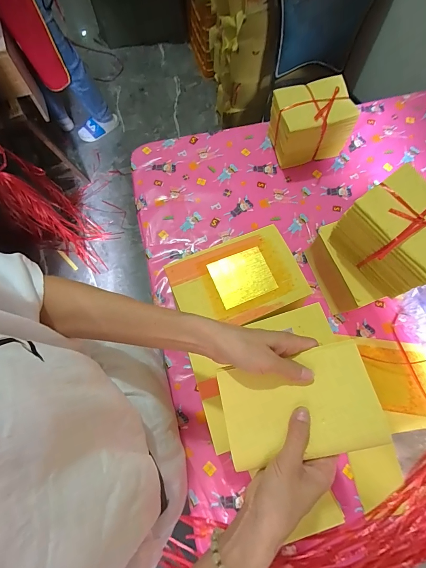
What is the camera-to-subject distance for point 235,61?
1314 mm

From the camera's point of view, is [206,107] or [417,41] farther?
[206,107]

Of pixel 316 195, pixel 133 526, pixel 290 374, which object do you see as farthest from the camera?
pixel 316 195

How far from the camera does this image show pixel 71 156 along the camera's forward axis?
165.0 centimetres

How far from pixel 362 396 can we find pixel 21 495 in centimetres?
30.1

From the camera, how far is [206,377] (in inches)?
17.54

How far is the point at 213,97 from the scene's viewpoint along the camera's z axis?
1.669 meters

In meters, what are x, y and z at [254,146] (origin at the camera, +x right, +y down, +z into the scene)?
(0.107, -0.356, 0.768)

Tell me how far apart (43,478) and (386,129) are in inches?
38.63

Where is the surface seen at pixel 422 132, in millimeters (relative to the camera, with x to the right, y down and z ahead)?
(547, -397, 778)

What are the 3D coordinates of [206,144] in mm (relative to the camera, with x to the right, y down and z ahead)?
(-16, -360, 768)

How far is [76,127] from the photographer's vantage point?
1690 mm

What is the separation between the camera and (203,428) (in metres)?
0.575

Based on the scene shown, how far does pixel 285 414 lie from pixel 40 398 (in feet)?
0.776

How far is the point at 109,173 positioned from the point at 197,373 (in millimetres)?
1490

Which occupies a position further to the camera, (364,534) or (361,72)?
(361,72)

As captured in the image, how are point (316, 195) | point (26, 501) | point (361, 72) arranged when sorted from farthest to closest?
point (361, 72)
point (316, 195)
point (26, 501)

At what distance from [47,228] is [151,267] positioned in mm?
959

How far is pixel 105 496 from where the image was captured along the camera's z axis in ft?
0.753

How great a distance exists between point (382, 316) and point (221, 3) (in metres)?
1.477

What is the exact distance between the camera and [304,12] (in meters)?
1.039

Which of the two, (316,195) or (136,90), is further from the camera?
(136,90)

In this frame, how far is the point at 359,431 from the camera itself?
300 millimetres
